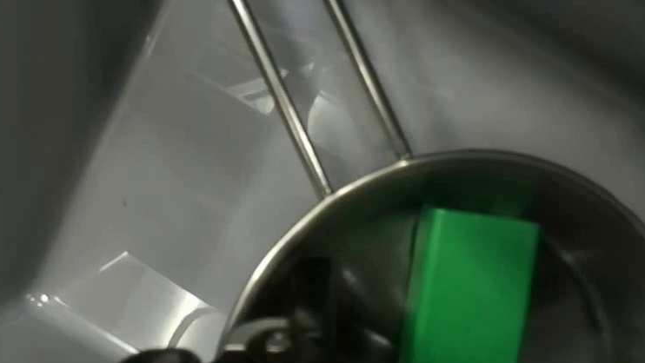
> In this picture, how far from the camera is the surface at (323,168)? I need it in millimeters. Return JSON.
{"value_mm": 179}
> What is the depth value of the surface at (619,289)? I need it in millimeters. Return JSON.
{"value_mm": 154}
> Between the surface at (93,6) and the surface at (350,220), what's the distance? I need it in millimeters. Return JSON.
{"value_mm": 82}
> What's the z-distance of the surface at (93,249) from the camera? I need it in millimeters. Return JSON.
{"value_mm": 199}
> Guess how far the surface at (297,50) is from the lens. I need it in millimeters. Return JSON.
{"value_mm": 175}
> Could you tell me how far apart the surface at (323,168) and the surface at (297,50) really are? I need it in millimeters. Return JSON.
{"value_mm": 33}
